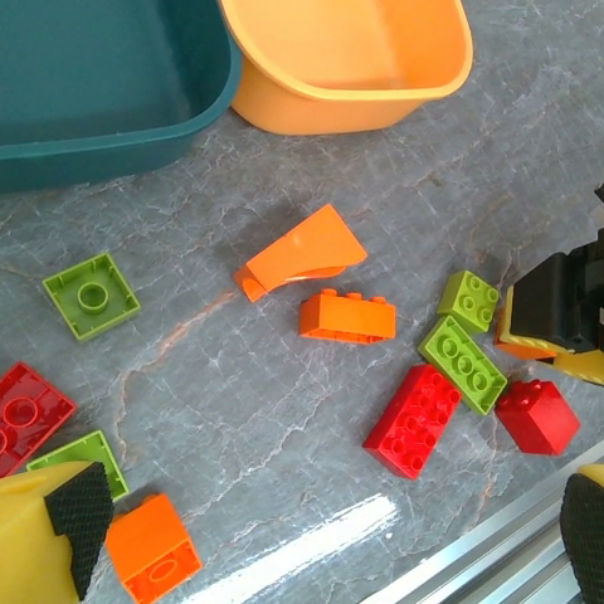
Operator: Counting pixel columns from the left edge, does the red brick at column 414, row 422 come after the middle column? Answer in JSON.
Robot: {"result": "yes"}
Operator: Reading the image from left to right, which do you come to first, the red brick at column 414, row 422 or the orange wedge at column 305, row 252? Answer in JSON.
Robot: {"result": "the orange wedge"}
